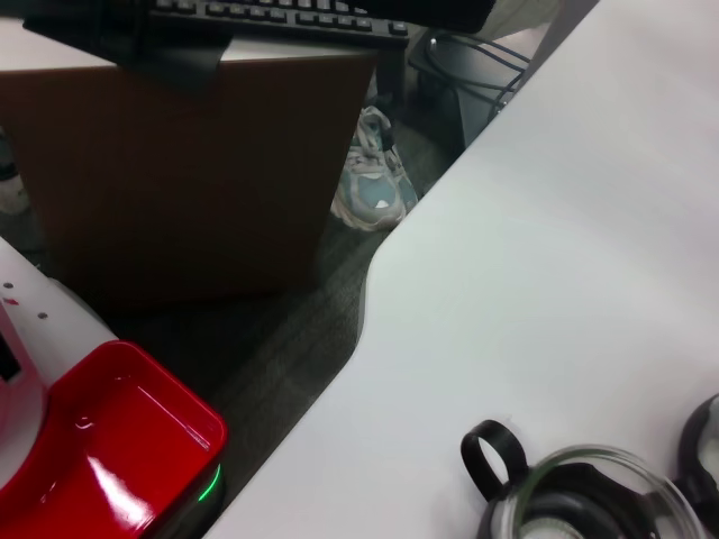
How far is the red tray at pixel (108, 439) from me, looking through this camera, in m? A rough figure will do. The depth is 0.80m.
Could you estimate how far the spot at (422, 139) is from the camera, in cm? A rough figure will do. Roughly 138cm from the viewpoint.
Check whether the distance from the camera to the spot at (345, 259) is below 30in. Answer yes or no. no
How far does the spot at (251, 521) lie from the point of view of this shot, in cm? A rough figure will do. That's 27cm.
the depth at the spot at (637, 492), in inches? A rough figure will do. That's 11in.
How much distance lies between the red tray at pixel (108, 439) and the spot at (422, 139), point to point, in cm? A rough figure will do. Estimated: 85cm.
